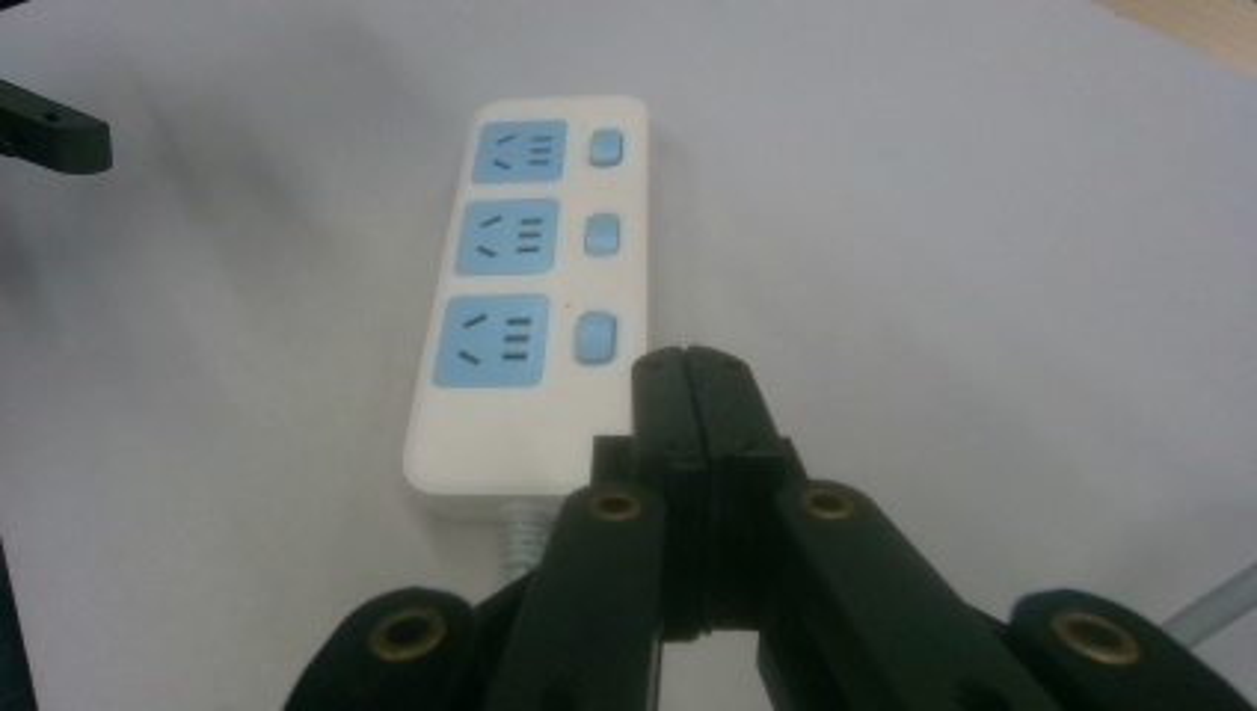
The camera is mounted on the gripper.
the white power strip_width (centimetres)	6.9
the white power strip distance from viewpoint (centimetres)	20.1
camera-to-small blue switch at pixel <594, 324> distance (centimetres)	20.2
